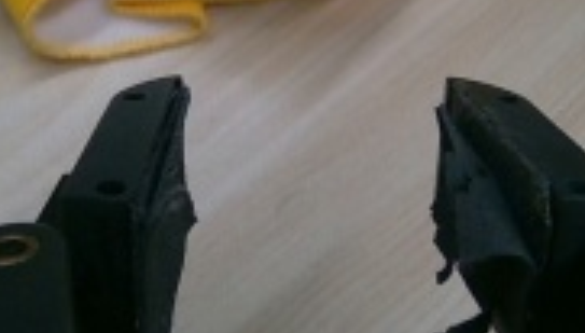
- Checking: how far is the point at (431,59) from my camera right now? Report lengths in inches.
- 7.5 in
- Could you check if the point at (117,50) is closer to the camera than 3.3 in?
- no
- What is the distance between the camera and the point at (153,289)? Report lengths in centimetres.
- 7.9 cm
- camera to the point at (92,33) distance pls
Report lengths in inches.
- 6.8 in
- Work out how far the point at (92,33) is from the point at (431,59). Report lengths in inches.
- 3.5 in
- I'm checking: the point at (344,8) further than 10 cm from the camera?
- yes
